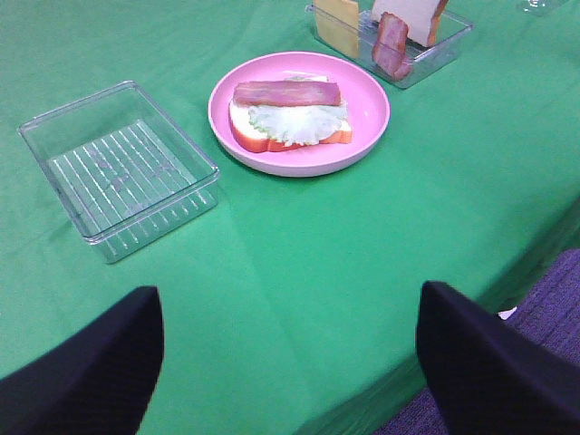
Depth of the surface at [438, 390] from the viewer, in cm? About 10.8cm.
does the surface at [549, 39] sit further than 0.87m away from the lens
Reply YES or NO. NO.
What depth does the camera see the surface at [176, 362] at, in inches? About 14.1in.
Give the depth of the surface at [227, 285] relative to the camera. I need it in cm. About 40.2cm.
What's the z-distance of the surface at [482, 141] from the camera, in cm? About 52.5cm.
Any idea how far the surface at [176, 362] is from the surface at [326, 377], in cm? About 12.0cm.
